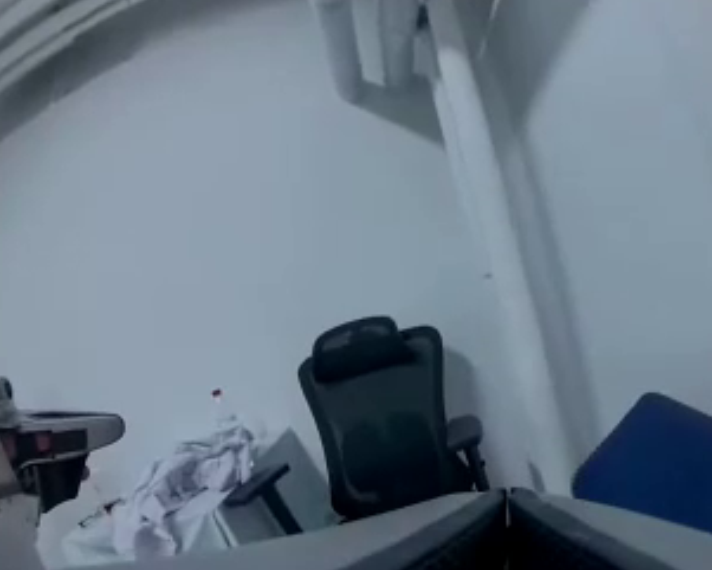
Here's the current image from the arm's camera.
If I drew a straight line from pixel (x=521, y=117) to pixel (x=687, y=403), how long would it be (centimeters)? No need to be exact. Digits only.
91
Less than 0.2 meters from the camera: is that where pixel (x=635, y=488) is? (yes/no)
No.
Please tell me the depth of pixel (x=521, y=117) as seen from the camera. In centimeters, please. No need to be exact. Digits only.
95
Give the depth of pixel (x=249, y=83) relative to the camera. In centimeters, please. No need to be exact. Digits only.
153
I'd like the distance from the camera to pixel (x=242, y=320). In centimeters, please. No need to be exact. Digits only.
140
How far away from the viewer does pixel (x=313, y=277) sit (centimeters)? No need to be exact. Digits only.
138
